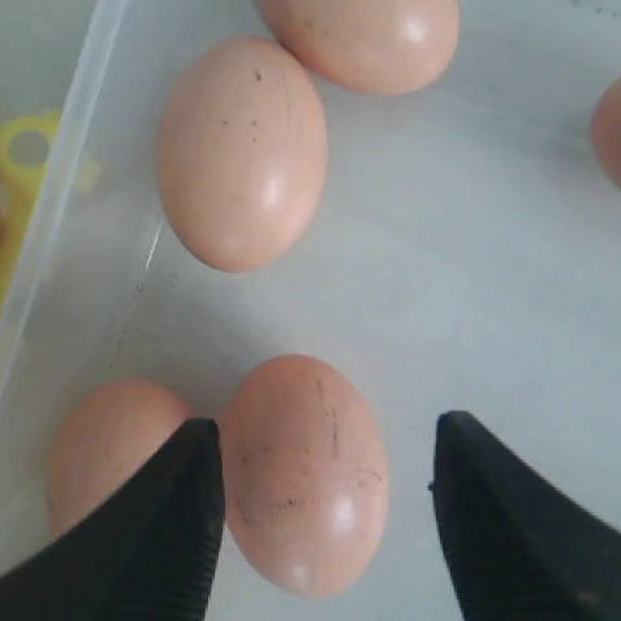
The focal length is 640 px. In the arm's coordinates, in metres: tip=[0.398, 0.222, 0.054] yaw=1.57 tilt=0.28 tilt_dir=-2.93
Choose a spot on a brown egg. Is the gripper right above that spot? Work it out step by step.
Brown egg: pixel (304, 462)
Where the gripper would land: (330, 416)
Offset right in the image ~ -0.006 m
Offset up in the image ~ -0.010 m
Image right, in the arm's axes = (cos(yaw), sin(yaw)) = (cos(1.57), sin(1.57)) = (0.001, 1.000)
Image up, in the arm's axes = (-sin(yaw), cos(yaw)) = (-1.000, 0.001)
Move = offset right * image right + offset up * image up = -0.006 * (0.001, 1.000) + (-0.010) * (-1.000, 0.001) = (0.010, -0.006) m
Goal = tip + move = (0.398, 0.222) + (0.010, -0.006) = (0.408, 0.216) m
Length of the move = sqrt(0.010**2 + (-0.006)**2) = 0.012 m
Lined up (within 0.02 m)? 0.012 < 0.02, so yes
